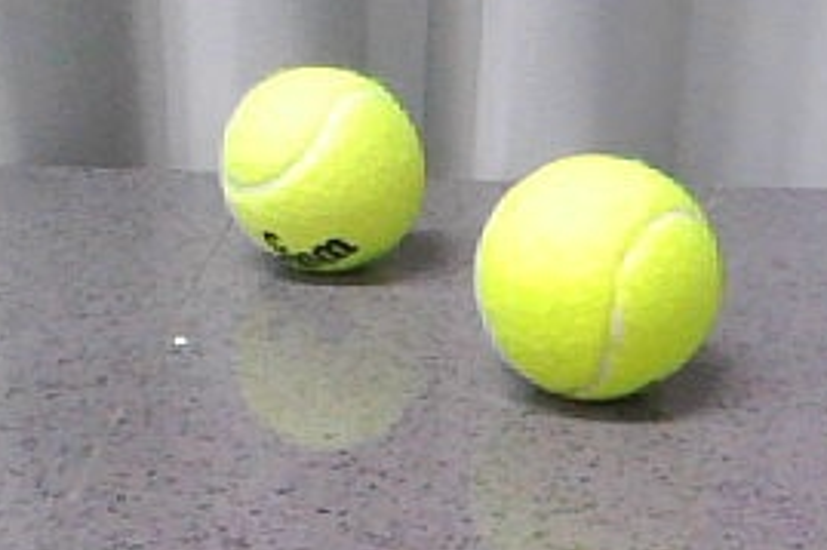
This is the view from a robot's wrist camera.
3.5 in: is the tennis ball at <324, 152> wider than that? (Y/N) N
